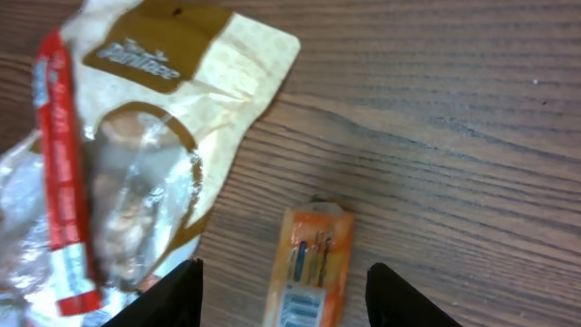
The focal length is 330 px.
### what's the real distance point (142,193) to point (362,243)
Use a full sentence.
The distance of point (142,193) from point (362,243) is about 11.7 cm.

### Let me know the depth of point (362,243). Use a full sentence.
The distance between the lens and point (362,243) is 16.9 cm.

### I want to know how far point (349,267) is from the camera. Use a full sentence.
The estimated depth of point (349,267) from the camera is 16.9 cm.

### So is point (560,141) further from the camera than 10 cm, would you say?
yes

### Not the pixel distance, the real one: how far is point (339,3) from point (560,141)? Use a full sentence.
The straight-line distance between point (339,3) and point (560,141) is 13.1 cm.

